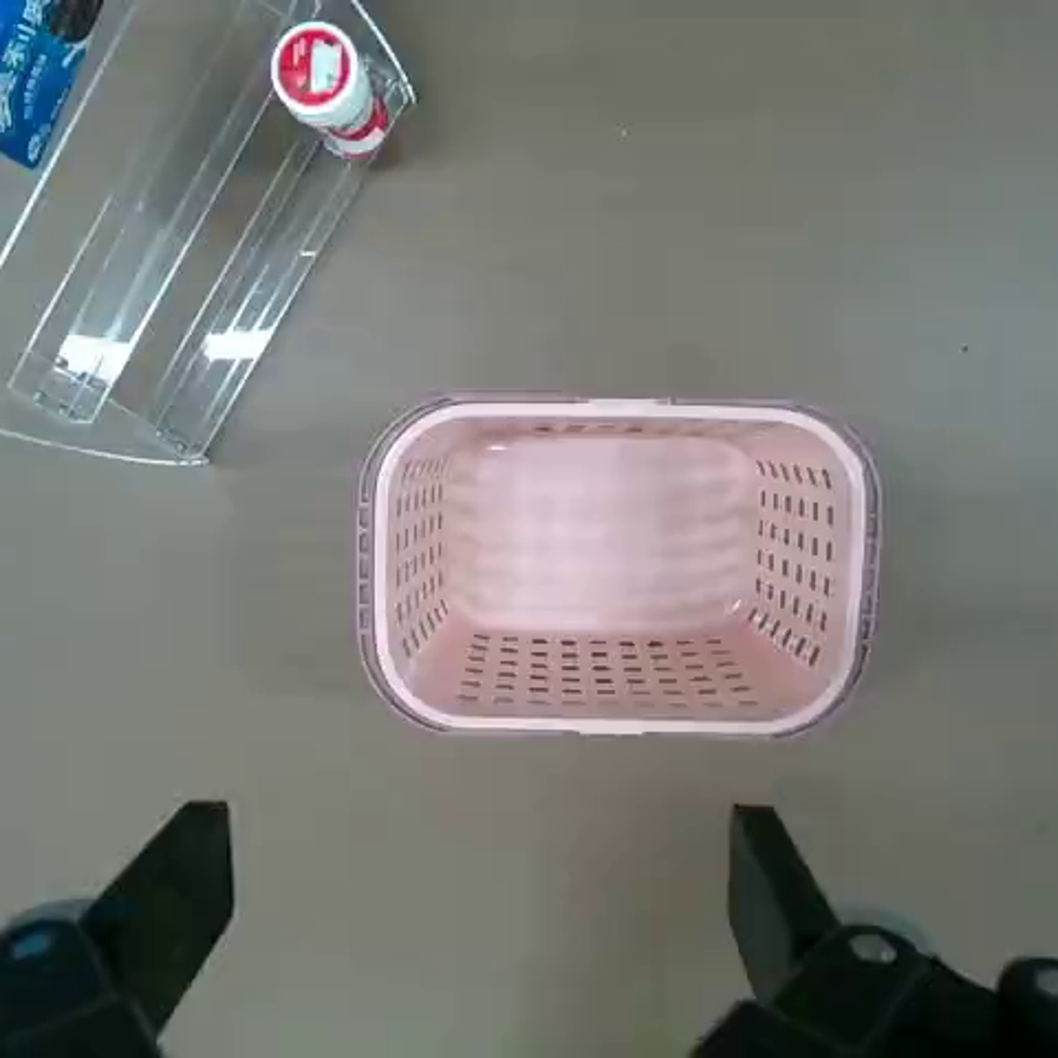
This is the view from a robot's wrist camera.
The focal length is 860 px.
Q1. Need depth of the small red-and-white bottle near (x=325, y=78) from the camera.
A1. Looks like 51.1 cm.

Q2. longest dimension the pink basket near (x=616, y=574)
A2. Probably 30.1 cm.

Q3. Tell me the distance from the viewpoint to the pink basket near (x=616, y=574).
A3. 66.7 cm or so.

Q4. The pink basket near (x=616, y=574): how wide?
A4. Roughly 19.9 cm.

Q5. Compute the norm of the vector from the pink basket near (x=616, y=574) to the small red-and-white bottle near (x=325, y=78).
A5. About 39.1 cm.

